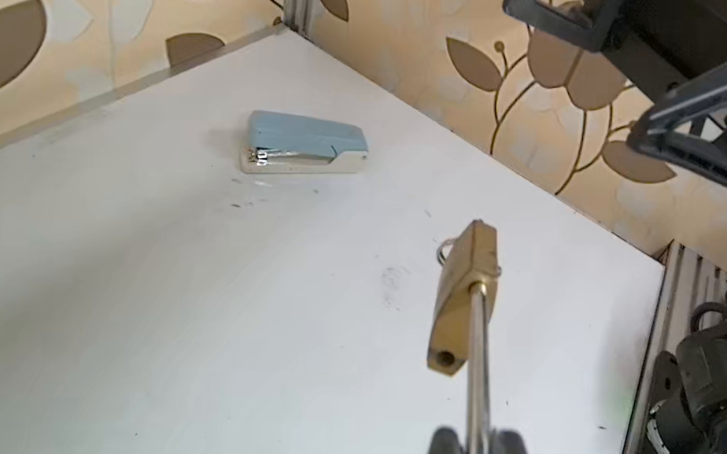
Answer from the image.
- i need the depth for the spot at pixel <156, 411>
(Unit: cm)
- About 49.6 centimetres
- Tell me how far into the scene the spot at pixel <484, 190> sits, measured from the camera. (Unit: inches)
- About 28.7 inches
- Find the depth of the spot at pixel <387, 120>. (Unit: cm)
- About 79.1 centimetres
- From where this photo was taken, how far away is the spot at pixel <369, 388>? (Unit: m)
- About 0.528 metres
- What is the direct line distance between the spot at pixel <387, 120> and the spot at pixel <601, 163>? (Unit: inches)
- About 13.1 inches
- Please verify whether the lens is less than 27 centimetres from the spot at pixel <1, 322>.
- No
